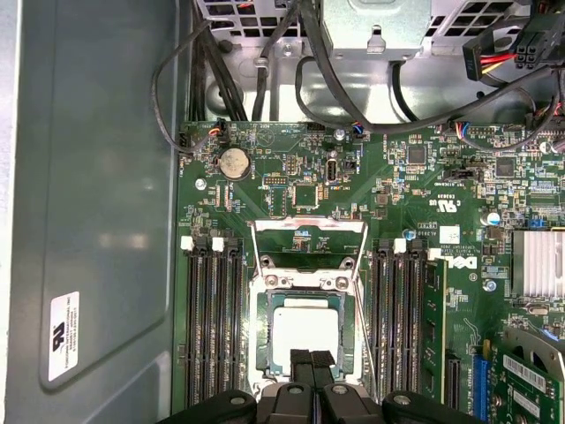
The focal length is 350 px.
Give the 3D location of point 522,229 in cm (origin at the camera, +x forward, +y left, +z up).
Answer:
(22.8, -15.8, -0.8)

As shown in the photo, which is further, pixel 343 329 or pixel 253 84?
pixel 253 84

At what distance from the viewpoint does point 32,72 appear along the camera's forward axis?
112 mm

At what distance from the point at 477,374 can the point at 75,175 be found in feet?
0.84

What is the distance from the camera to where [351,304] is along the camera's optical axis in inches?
9.12

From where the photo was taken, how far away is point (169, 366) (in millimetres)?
239

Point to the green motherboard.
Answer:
(292, 176)

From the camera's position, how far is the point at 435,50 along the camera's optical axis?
250mm

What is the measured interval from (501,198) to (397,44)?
13.6 cm

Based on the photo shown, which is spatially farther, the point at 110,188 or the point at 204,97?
the point at 204,97

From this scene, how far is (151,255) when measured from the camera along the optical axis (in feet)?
0.69

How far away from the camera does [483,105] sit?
0.22 metres

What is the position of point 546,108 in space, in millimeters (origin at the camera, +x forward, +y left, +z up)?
(226, -173, 71)

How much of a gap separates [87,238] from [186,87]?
15.2cm

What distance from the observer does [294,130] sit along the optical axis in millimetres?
239

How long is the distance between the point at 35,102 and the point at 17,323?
0.236 feet

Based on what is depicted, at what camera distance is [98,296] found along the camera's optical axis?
0.15 meters
